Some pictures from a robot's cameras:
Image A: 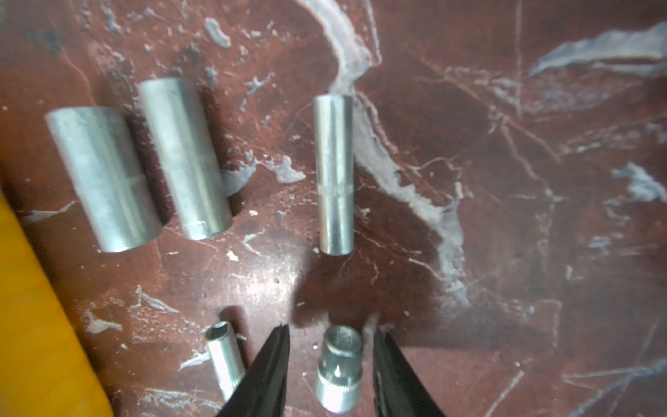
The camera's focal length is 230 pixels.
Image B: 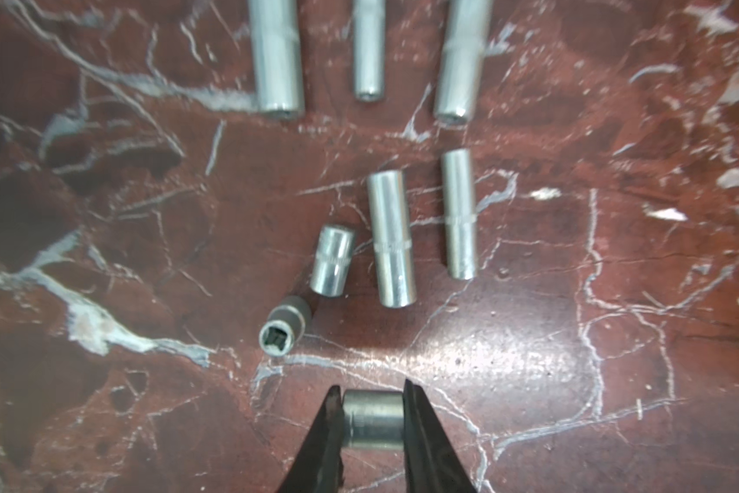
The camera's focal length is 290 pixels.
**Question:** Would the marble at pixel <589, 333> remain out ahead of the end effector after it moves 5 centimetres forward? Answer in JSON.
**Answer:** {"value": false}

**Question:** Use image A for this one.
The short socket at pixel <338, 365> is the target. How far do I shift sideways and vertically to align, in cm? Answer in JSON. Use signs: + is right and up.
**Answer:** {"right_cm": 0.3, "up_cm": -0.4}

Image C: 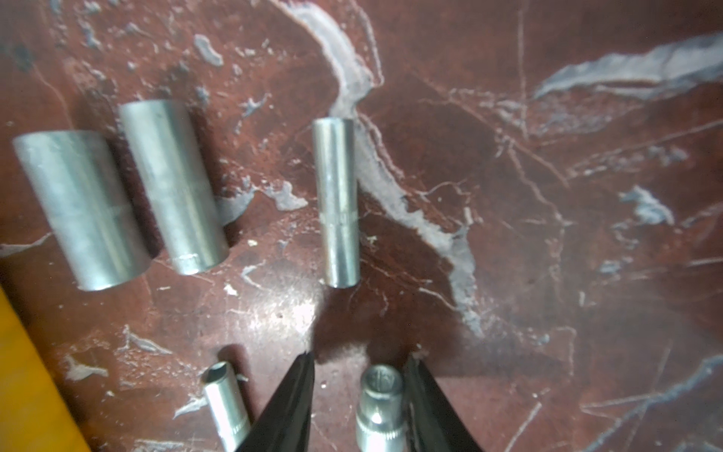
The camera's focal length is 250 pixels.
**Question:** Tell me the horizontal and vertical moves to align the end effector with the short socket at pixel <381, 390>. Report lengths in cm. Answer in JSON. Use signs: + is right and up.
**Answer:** {"right_cm": 0.9, "up_cm": -0.5}

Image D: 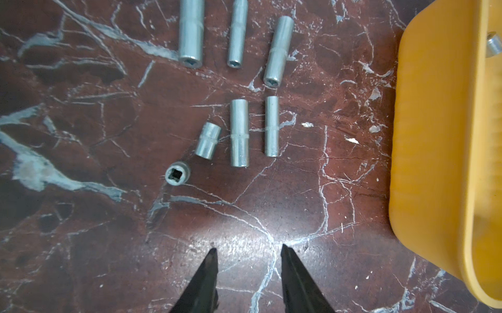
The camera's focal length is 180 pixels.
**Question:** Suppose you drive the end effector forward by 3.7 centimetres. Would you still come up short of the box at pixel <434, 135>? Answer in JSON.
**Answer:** {"value": true}

